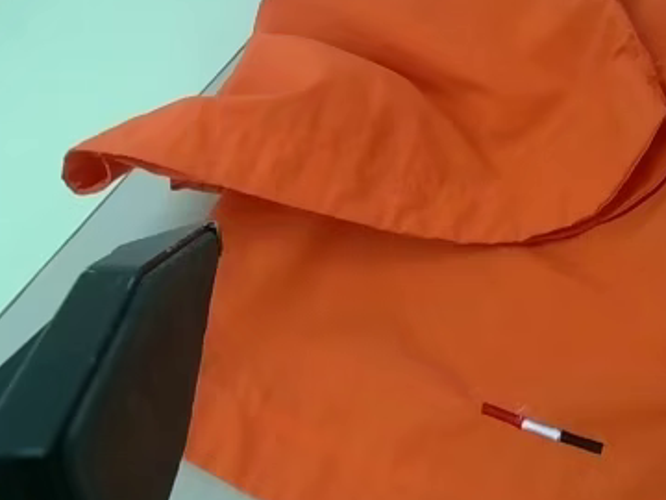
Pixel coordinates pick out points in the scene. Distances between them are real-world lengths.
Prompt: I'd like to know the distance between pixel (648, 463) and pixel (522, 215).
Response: Going straight from pixel (648, 463) to pixel (522, 215) covers 93 mm.

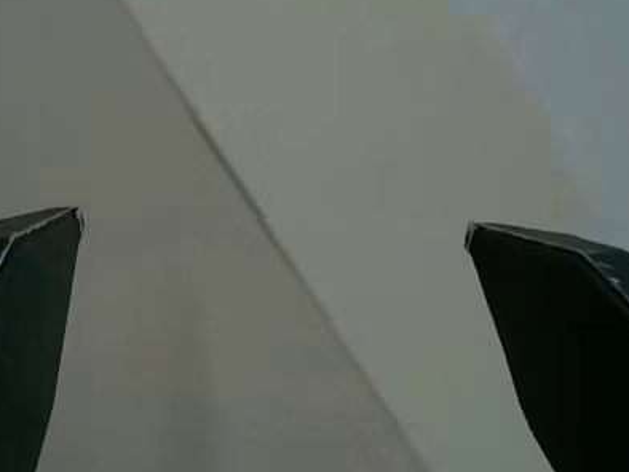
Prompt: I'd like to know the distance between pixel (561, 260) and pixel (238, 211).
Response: Going straight from pixel (561, 260) to pixel (238, 211) covers 226 mm.

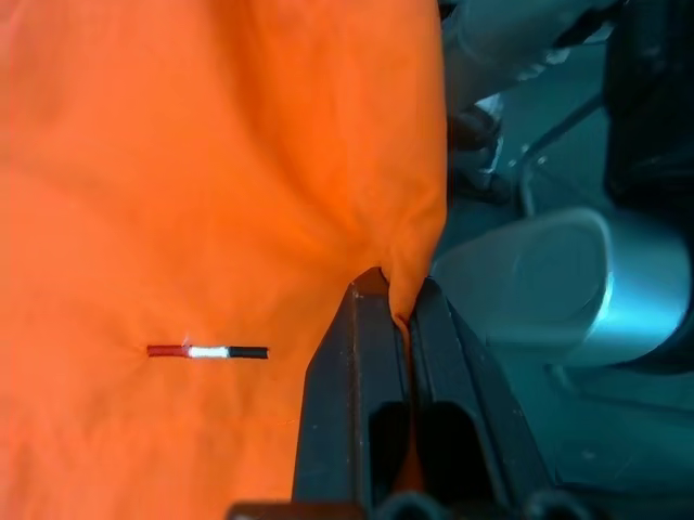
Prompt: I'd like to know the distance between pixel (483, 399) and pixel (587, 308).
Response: Going straight from pixel (483, 399) to pixel (587, 308) covers 178 mm.

